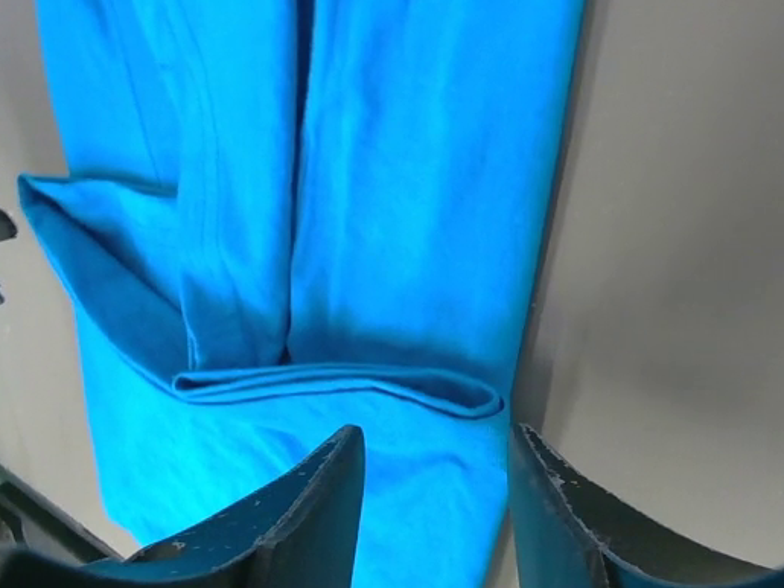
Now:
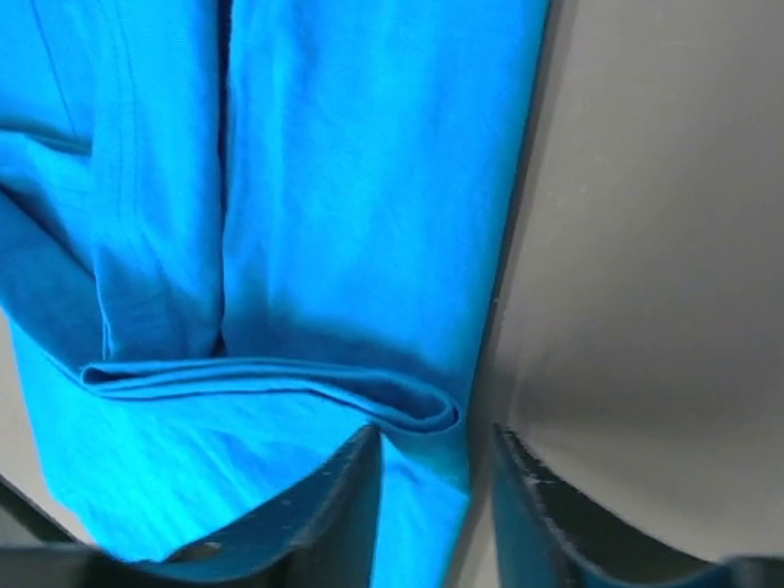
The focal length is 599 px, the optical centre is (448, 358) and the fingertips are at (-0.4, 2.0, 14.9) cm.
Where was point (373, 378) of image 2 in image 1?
[429, 376]
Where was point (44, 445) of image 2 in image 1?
[106, 466]
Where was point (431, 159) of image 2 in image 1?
[478, 189]
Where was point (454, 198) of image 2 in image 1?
[497, 221]
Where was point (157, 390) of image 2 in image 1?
[239, 394]
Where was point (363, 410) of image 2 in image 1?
[420, 403]
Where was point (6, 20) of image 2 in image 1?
[104, 88]
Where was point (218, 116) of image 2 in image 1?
[293, 160]
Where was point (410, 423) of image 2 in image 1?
[461, 412]
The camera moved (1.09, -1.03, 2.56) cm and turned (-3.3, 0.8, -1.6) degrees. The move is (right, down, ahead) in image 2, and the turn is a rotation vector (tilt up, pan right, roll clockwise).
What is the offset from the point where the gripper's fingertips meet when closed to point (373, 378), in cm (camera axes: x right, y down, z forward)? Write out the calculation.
In image 1: (429, 376)
Lens distortion: small
Without the rotation = (429, 376) rotated by (3.3, -0.8, 1.6) degrees = (421, 341)
Disparity in x = 421 - 373 = 48 px
Pixels from centre = 421 - 448 = -27 px
Depth = (focal length * move right - pixels from centre * move ahead) / disparity = (599 * 1.09 - (-27) * 2.56) / 48 = (652.91 - (-69.12)) / 48 = 722.03 / 48 = 15.0 cm
Right of the camera = (x - centre x) * depth / focal length = (373 - 448) * 15.0 / 599 = -1.9 cm
Down from the camera = (y - centre y) * depth / focal length = (378 - 358) * 15.0 / 599 = 0.5 cm
Offset = (right, down, depth) - fingertips = (-1.9, 0.5, 15.0) - (-0.4, 2.0, 14.9) = (-1.5, -1.5, 0.1) cm
Between the fingers? maybe
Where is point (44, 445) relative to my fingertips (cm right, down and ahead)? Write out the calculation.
In image 1: (106, 466)
Lens distortion: small
Without the rotation = (106, 466) rotated by (3.3, -0.8, 1.6) degrees = (95, 422)
Disparity in x = 95 - 44 = 51 px
Pixels from centre = 95 - 448 = -353 px
Depth = (focal length * move right - pixels from centre * move ahead) / disparity = (599 * 1.09 - (-353) * 2.56) / 51 = (652.91 - (-903.68)) / 51 = 1556.59 / 51 = 30.5 cm
Right of the camera: about -20.9 cm
Down from the camera: about 4.5 cm
Offset = (right, down, depth) - fingertips = (-20.9, 4.5, 30.5) - (-0.4, 2.0, 14.9) = (-20.5, 2.5, 15.6) cm
Between the fingers? no
